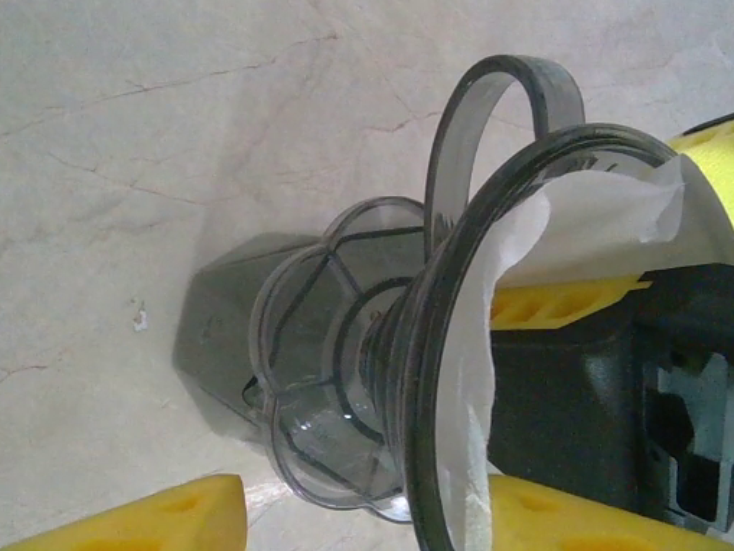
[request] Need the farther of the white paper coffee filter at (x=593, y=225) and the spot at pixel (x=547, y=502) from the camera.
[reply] white paper coffee filter at (x=593, y=225)
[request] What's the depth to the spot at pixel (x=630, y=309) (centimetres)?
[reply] 10
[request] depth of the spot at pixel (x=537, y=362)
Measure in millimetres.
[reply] 107
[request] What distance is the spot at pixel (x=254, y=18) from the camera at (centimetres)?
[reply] 25
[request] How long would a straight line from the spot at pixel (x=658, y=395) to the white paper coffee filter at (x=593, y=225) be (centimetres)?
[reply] 3
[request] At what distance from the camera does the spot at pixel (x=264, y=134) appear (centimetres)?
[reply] 25
